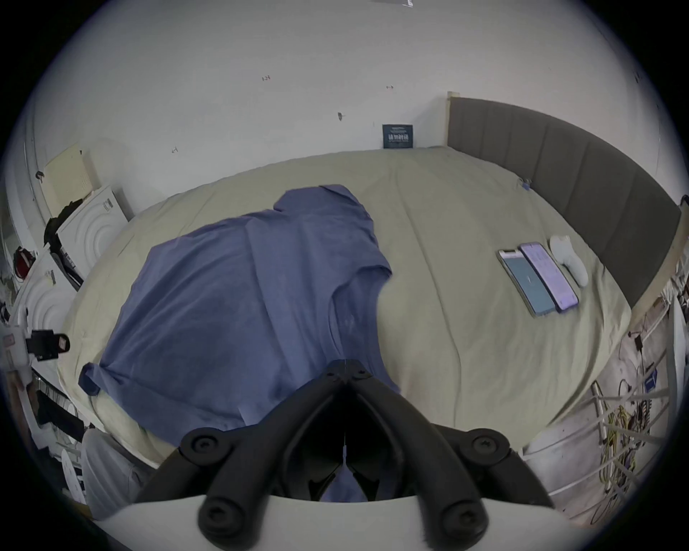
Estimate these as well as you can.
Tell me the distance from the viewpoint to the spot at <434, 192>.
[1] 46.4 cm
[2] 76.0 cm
[1]
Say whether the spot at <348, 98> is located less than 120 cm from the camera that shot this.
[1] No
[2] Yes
[2]
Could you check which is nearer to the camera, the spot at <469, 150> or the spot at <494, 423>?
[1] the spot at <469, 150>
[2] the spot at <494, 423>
[2]
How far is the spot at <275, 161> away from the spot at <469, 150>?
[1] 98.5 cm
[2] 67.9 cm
[1]
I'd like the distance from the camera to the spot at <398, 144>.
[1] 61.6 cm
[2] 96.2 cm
[2]
